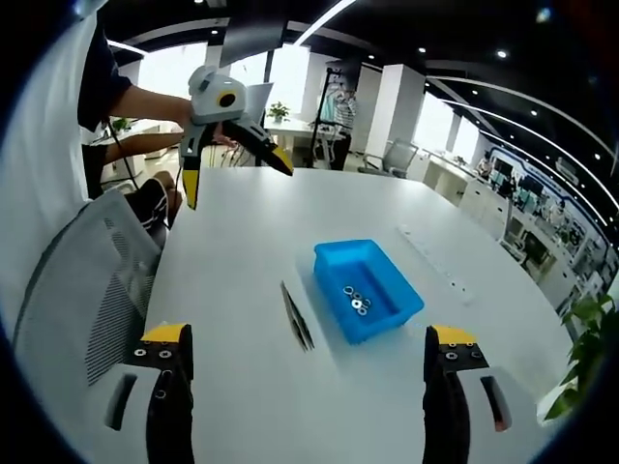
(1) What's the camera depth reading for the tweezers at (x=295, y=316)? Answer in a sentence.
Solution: Its depth is about 27.6 cm.
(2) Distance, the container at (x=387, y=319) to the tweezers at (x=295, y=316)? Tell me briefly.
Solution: Around 12.7 cm, point to point.
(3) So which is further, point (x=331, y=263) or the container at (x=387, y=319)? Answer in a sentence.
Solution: My answer is point (x=331, y=263).
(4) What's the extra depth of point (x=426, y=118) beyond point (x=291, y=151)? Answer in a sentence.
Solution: My estimate is 93.9 cm.
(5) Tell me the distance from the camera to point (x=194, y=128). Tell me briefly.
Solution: Roughly 22.1 cm.
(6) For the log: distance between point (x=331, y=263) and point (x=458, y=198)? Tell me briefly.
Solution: 359.2 cm or so.
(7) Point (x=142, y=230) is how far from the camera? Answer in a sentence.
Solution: I'd estimate 27.9 cm.
